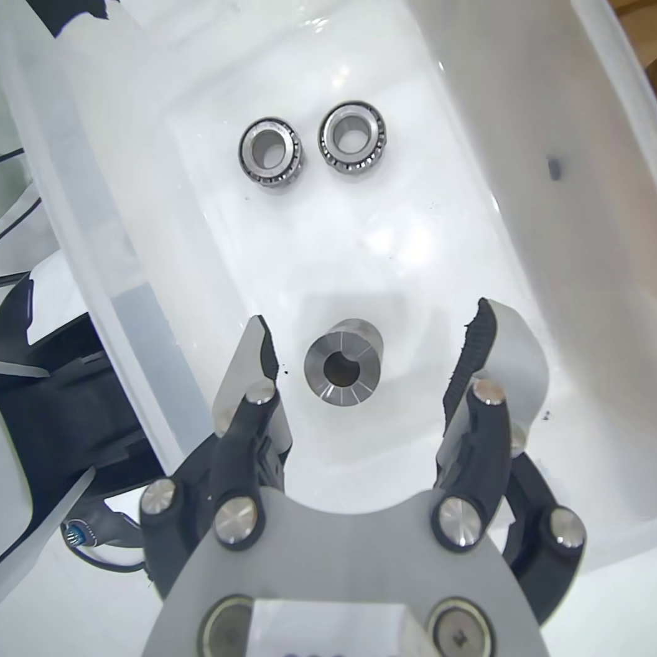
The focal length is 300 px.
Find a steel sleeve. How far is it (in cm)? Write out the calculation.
Pixel: (344, 369)
Opposite edges: (305, 357), (381, 366)
Span in the image = √((381 - 305)² + (366 - 357)²) = 77 px
Real span ≈ 3.6 cm
Distance = focal length · real span / span in the image = 300 · 3.6 / 77 = 14.0 cm
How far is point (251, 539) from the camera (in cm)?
5.4
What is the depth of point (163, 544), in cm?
6.2
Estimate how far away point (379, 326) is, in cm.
18.7
